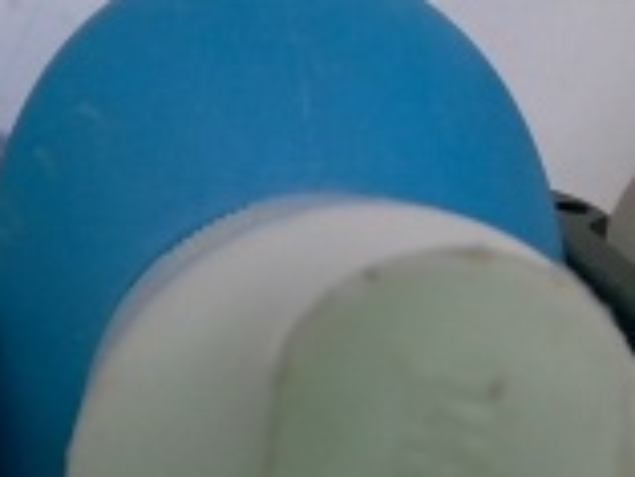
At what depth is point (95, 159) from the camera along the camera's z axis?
80 millimetres

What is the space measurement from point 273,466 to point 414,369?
0.034 ft

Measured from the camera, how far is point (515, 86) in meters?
0.451

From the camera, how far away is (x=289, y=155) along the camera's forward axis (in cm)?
7.8

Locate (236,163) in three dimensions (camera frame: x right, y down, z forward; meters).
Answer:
(-0.007, -0.007, 0.077)

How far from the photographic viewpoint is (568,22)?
451 mm

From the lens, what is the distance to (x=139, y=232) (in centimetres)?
7.6

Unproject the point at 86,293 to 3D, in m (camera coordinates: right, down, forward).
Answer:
(-0.021, 0.005, 0.077)

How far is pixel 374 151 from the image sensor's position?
0.081m

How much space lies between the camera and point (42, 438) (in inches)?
3.12

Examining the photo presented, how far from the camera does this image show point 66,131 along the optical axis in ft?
0.272

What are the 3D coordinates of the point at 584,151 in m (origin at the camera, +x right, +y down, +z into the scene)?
(0.129, -0.043, 0.460)

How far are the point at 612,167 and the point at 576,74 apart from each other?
0.163 feet

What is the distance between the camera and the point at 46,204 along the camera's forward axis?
0.267ft

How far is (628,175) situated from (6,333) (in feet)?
1.397
